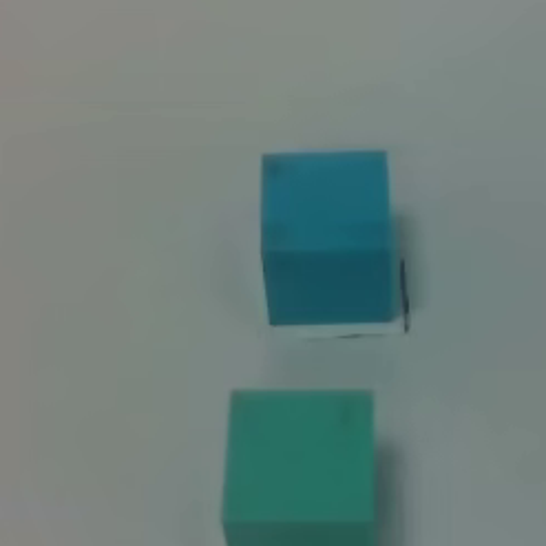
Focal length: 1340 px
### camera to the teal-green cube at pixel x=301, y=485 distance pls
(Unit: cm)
36.0 cm

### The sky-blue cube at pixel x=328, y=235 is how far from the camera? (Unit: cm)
40.9 cm

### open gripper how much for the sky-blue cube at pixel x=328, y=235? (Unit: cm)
4.1 cm

